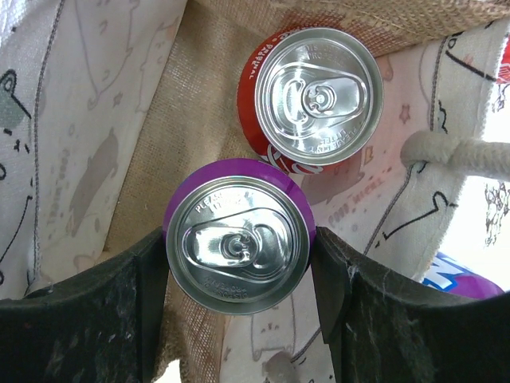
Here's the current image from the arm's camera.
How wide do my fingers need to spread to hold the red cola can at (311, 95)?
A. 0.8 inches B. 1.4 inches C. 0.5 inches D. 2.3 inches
D
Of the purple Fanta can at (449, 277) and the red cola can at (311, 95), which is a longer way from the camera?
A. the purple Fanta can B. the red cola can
A
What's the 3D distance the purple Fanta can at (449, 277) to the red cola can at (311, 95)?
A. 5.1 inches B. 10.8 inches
A
